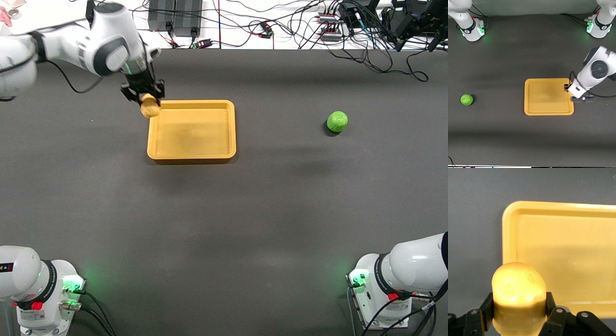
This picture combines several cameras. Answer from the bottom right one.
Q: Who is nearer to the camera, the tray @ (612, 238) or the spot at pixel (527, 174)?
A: spot at pixel (527, 174)
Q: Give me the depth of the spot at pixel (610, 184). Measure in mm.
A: 300
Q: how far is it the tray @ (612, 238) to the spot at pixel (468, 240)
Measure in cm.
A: 33.3
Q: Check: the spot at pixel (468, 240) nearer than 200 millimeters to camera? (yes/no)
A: no
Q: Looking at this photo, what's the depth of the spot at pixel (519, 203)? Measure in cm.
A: 26.5
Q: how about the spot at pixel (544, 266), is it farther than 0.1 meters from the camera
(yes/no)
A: yes
